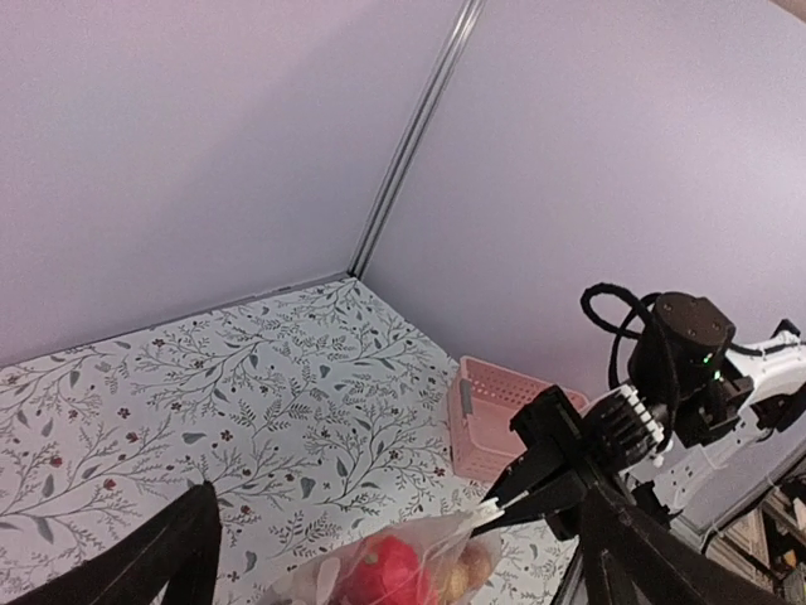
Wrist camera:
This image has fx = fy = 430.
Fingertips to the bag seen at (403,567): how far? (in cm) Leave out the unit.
13
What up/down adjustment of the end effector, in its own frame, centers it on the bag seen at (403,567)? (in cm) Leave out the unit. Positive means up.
-12
